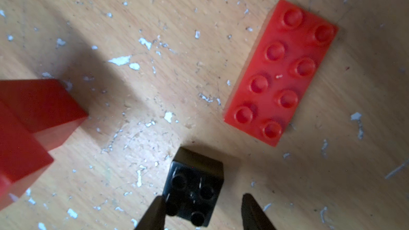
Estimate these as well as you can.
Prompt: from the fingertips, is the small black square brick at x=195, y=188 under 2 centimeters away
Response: Yes

